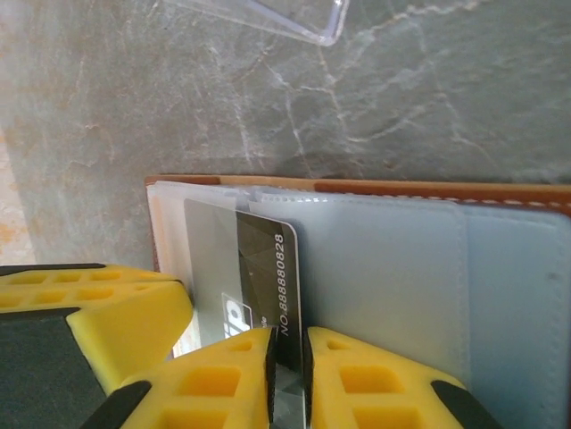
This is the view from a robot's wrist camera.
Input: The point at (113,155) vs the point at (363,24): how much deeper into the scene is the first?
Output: 11.6 cm
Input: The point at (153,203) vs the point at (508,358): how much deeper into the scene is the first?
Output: 8.6 cm
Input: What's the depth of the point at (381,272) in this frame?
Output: 7.1 cm
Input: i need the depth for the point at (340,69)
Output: 7.6 cm
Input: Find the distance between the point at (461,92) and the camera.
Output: 6.0 cm
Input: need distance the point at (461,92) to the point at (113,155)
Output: 17.6 cm
